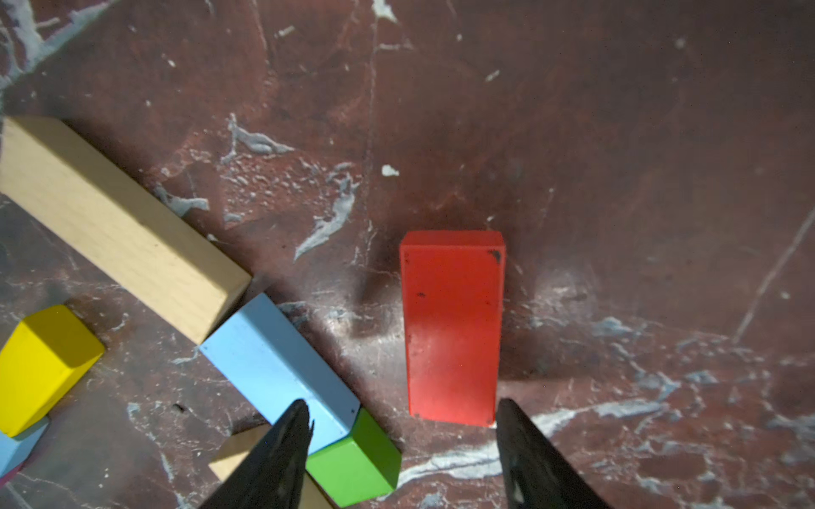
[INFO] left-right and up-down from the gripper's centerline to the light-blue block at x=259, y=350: Left: 5.3 cm / up: 1.0 cm
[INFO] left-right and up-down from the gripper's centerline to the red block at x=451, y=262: Right: 1.3 cm / up: 4.9 cm
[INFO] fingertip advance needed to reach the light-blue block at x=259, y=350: 1.5 cm
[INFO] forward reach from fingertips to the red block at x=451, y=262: 0.8 cm
